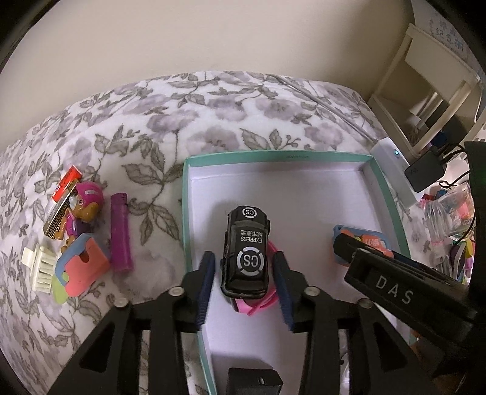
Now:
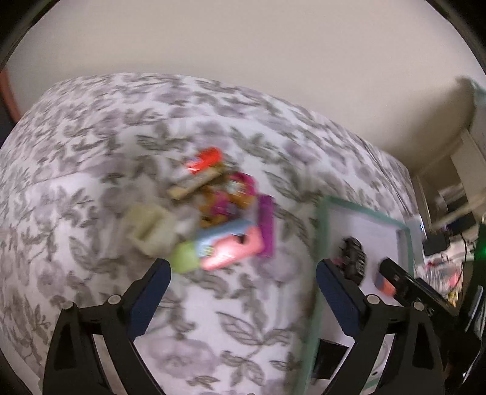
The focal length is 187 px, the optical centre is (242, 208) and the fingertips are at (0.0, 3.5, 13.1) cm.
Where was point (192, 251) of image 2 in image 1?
[58, 281]
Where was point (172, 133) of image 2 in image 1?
[53, 168]
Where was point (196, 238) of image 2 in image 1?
[56, 268]
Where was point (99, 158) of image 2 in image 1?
[17, 216]
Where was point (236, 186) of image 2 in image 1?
[75, 199]
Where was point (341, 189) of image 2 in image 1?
[234, 142]
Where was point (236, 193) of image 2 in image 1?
[76, 207]
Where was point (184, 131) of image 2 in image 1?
[58, 161]
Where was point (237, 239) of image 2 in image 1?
[80, 259]
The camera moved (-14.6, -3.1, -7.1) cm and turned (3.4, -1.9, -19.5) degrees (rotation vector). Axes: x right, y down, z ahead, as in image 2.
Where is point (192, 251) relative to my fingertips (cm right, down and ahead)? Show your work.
Same point in image 1: (58, 281)
Lens distortion: too large to triangulate
Depth by eye ≈ 18.0 cm
Right of the camera ≈ -5.0 cm
Down from the camera ≈ 4.3 cm
Offset = (right, down, depth) - fingertips = (-5.0, 4.3, 18.0) - (0.0, 3.5, 13.1) = (-5.0, 0.8, 4.9) cm
If I closed now, would that point be between the fingertips? no
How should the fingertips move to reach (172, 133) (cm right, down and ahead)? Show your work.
Same point in image 1: (53, 168)
Lens distortion: too large to triangulate
Depth by eye ≈ 25.3 cm
Right of the camera ≈ -10.5 cm
Down from the camera ≈ -11.3 cm
Offset = (right, down, depth) - fingertips = (-10.5, -11.3, 25.3) - (0.0, 3.5, 13.1) = (-10.5, -14.8, 12.2) cm
If I closed now, would that point be between the fingertips? no
